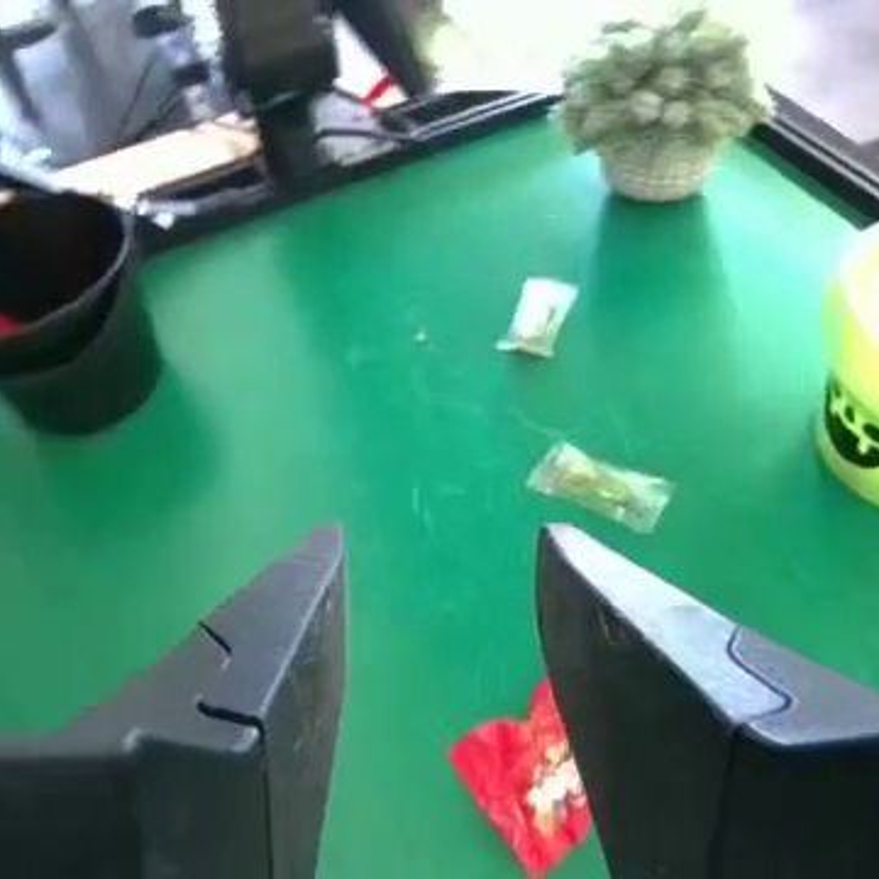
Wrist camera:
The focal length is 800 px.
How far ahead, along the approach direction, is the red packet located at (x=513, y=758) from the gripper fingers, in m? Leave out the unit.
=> 0.209
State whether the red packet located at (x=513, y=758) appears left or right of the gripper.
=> right
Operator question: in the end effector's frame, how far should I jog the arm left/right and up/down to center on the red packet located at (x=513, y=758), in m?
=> 0.052 right, 0.227 down
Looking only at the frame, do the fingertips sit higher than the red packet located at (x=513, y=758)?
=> yes
